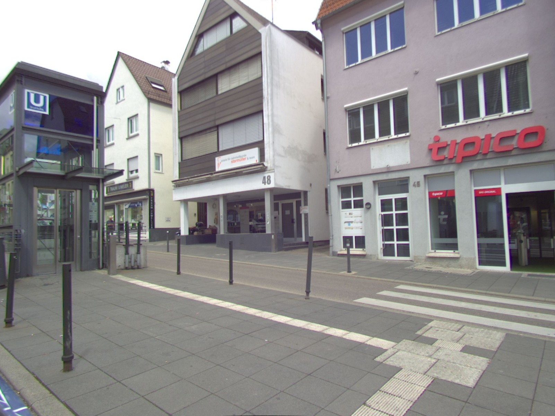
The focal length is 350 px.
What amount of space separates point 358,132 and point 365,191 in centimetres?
360

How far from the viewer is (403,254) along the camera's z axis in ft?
39.4

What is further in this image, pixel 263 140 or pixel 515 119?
pixel 263 140

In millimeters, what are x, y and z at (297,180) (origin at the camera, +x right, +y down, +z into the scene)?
(974, -1317, 16927)

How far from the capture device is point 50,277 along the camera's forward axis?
311 inches

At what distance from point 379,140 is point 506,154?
384 cm

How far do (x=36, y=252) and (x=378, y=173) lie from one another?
10623 mm

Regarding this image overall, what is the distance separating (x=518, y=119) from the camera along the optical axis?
9.89 meters

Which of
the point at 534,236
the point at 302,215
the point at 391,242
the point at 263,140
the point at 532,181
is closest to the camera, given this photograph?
the point at 532,181

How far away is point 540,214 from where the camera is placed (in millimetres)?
16623

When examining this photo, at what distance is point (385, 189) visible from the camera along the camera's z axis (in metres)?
14.4

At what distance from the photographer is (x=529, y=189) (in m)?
9.90

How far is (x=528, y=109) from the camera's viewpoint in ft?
32.3

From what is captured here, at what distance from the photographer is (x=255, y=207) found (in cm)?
2552

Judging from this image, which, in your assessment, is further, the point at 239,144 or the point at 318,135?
the point at 318,135

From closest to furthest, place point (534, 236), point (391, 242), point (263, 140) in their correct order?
point (391, 242)
point (534, 236)
point (263, 140)

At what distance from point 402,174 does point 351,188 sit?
2.11 meters

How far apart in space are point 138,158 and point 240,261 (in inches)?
571

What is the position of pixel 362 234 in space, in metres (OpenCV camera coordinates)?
(3.16, 0.98, 13.05)

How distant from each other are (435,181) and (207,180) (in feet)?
37.6

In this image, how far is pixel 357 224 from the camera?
13.2m

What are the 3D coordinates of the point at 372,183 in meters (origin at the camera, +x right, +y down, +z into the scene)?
(3.43, -0.86, 12.66)

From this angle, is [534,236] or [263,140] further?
[263,140]
